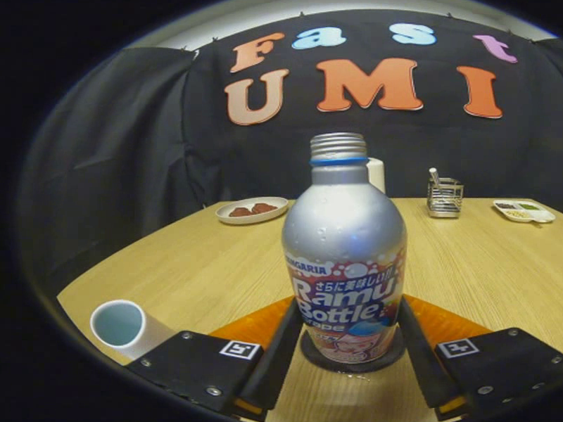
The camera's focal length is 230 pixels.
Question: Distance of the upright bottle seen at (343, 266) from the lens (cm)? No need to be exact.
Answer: About 9 centimetres.

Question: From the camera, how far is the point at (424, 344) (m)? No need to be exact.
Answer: Depth: 0.07 metres.

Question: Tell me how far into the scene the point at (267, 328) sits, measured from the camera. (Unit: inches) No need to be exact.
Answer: About 4 inches.

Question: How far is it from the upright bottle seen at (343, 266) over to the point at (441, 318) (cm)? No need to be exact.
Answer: 7 centimetres or so.

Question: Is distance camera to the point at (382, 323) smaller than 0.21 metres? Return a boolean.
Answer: true

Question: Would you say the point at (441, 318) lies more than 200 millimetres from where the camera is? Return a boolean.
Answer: false

